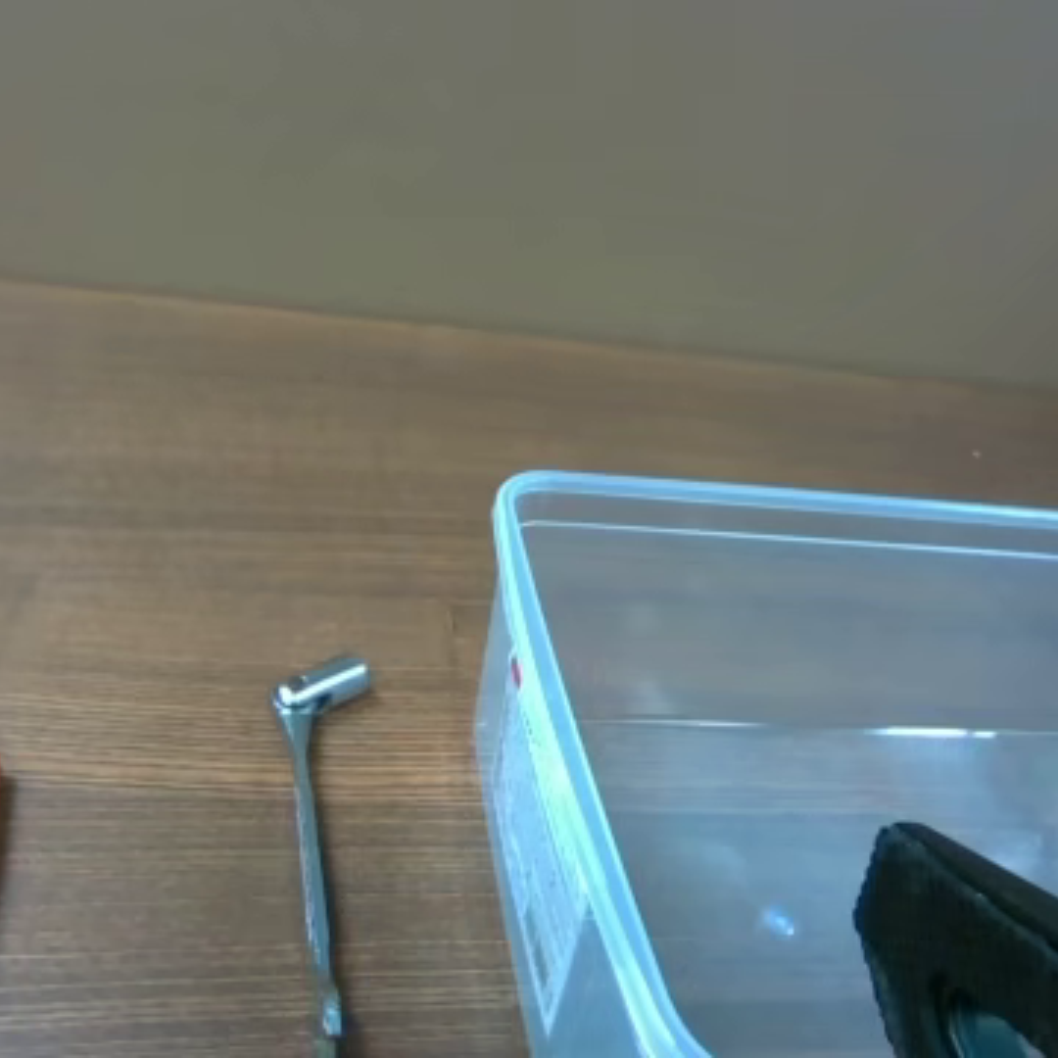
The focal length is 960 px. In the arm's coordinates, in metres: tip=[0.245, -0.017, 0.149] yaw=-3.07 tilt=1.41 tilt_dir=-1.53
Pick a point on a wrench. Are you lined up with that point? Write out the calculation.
Wrench: pixel (336, 680)
Spot straight below the gripper: below the image
Gap right in the image ≈ -0.005 m
Gap up in the image ≈ 0.180 m
Image right, in the arm's axes = (cos(yaw), sin(yaw)) = (cos(-3.07), sin(-3.07)) = (-0.997, -0.072)
Image up, in the arm's axes = (-sin(yaw), cos(yaw)) = (0.072, -0.997)
Move = gap right × image right + gap up × image up = -0.005 × (-0.997, -0.072) + 0.180 × (0.072, -0.997) = (0.018, -0.179) m
New position = tip + move = (0.245, -0.017) + (0.018, -0.179) = (0.263, -0.196) m
Distance to move = √(0.018² + (-0.179)²) = 0.180 m
Lined up (within 0.02 m)? 0.180 ≥ 0.02, so no
